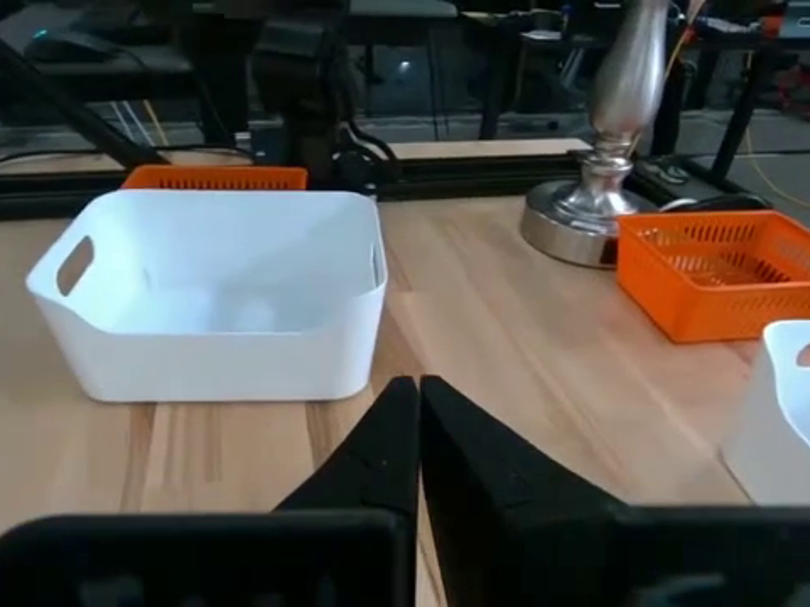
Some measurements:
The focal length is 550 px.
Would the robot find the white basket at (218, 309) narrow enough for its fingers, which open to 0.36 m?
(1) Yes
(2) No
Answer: 1
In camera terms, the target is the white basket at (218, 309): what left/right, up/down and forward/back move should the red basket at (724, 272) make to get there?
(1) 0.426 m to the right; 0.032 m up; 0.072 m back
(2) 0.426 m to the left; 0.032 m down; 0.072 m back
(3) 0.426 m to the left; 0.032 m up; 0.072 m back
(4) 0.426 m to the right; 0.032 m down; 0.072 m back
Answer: 2
